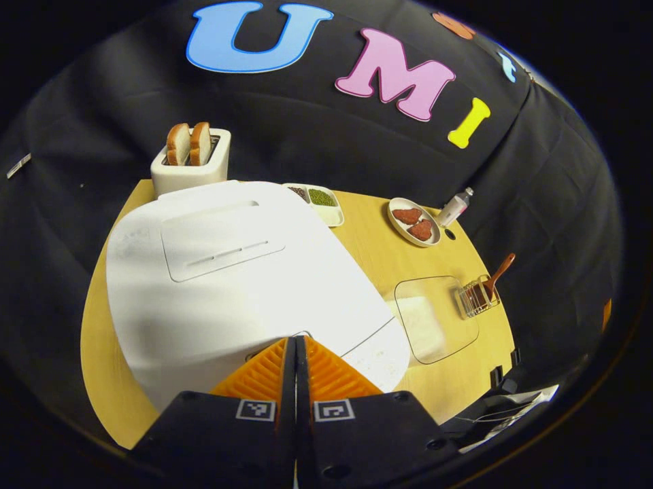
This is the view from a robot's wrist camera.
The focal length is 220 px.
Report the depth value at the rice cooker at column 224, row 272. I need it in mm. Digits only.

161

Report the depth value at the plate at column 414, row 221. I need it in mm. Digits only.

673

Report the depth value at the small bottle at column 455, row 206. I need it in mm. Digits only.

667

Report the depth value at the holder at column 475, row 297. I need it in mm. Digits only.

462

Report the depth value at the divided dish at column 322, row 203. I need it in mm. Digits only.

561

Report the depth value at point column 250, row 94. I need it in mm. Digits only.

375

